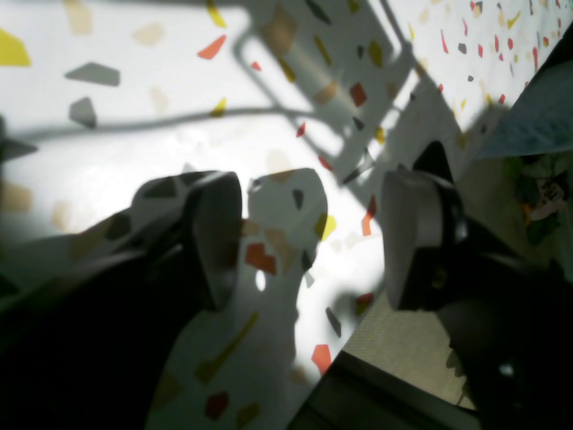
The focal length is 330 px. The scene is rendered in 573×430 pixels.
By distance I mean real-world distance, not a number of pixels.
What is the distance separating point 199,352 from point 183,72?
98mm

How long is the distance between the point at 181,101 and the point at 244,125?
0.02 m

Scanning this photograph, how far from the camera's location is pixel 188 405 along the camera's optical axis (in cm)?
11.5

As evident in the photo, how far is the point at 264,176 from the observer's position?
0.431 feet

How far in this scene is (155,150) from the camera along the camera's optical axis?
0.11 meters

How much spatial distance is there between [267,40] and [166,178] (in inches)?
2.71

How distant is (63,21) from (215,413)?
13.4cm

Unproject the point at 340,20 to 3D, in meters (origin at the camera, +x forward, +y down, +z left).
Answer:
(0.152, -0.092, -0.026)

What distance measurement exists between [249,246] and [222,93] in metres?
0.06

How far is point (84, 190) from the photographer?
0.10 meters

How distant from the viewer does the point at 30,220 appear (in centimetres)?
9.6

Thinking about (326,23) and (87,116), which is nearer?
(87,116)

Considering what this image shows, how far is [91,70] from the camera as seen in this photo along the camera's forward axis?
0.10m

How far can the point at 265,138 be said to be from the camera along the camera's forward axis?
0.13 metres

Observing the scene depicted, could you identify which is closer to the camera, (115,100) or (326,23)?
(115,100)

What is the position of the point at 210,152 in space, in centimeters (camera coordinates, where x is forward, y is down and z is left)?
(12.0, -2.2, 2.7)

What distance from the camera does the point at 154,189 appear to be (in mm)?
111

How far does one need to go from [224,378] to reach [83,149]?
0.09 metres

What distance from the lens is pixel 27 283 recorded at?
95 millimetres

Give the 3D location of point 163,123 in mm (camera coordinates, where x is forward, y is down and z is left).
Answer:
(113, -30, 40)
